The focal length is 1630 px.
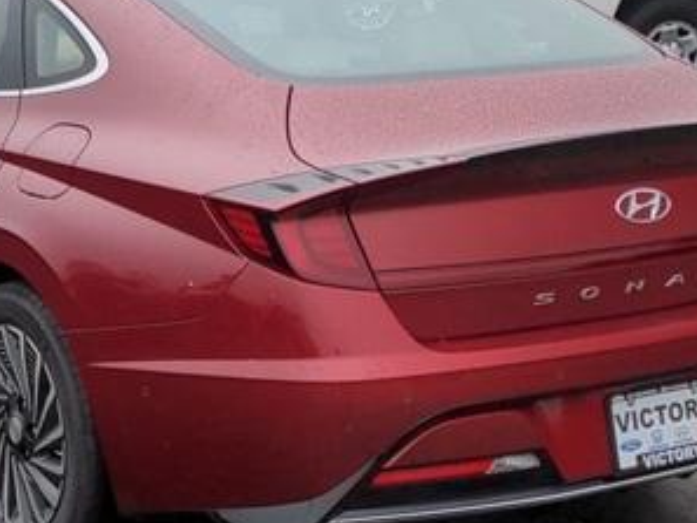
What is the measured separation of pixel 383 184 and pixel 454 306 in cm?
29

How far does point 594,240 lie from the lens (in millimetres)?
3544

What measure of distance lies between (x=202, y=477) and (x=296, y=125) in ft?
2.59

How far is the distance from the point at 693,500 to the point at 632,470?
3.72ft

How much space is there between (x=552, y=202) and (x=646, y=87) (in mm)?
614

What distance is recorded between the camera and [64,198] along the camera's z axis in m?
3.75

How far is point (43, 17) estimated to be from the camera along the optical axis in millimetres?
4148

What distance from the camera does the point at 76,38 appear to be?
4.02 m

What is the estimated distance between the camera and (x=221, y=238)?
3.40 m

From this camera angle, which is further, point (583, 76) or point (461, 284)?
point (583, 76)

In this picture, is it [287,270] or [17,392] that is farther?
[17,392]

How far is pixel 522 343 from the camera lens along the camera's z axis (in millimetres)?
3460

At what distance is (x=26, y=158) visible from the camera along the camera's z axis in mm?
3890

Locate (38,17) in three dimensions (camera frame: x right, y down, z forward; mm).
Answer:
(-793, -626, 4163)

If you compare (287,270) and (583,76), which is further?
(583,76)

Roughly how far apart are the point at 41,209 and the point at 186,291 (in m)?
0.54

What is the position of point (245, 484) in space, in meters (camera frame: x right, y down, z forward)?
(-0.22, 0.48, 3.47)

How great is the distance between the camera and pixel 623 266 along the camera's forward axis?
3.58 m

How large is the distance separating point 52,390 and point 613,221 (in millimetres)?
1348

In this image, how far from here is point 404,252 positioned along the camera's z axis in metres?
3.38

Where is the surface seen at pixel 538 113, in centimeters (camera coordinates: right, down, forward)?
(42, -33, 368)
